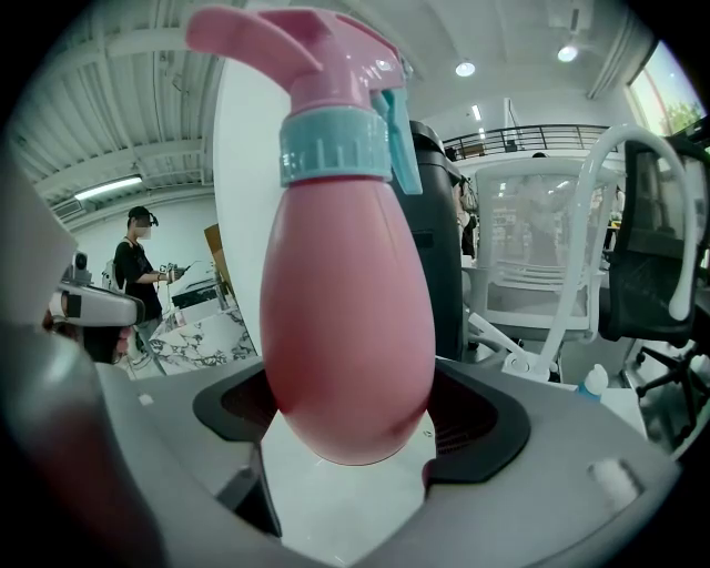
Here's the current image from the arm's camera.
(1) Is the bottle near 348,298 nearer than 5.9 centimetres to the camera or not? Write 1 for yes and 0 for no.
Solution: 1
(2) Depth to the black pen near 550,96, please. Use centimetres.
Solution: I can't spot any black pen.
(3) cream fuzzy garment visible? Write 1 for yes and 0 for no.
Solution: 0
